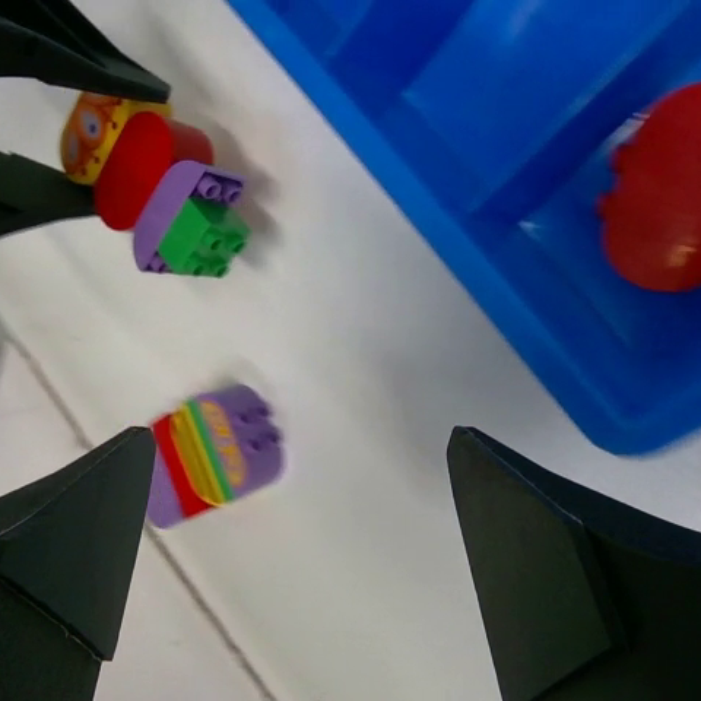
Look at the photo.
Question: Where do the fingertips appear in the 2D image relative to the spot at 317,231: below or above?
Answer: below

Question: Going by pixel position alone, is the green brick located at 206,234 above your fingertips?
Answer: yes

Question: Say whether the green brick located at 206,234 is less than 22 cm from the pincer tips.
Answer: yes

